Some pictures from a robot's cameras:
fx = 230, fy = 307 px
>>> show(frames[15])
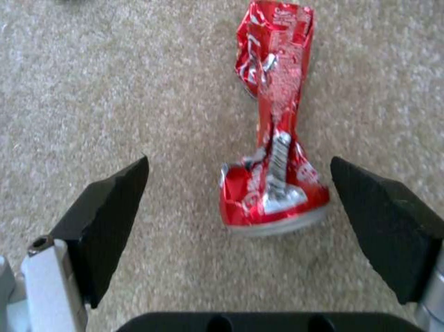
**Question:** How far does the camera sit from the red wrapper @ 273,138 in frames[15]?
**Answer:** 123 mm

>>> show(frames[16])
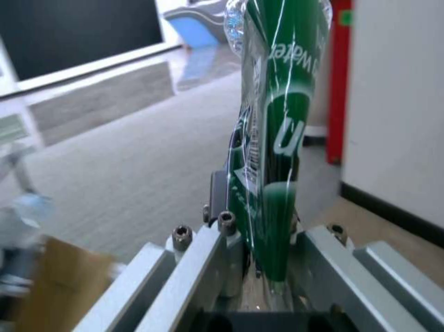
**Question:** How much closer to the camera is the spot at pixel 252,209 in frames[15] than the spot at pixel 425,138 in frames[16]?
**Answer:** 504 mm

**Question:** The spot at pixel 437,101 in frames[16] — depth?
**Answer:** 572 mm

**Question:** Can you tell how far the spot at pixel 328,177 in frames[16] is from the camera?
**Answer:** 994 mm

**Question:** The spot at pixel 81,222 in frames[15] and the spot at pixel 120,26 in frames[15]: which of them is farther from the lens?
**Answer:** the spot at pixel 120,26 in frames[15]

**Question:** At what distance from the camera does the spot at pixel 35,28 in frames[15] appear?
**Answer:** 220 mm

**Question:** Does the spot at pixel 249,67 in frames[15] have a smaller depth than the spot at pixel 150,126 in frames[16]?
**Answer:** yes

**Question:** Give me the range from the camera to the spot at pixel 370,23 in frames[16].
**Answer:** 639 mm

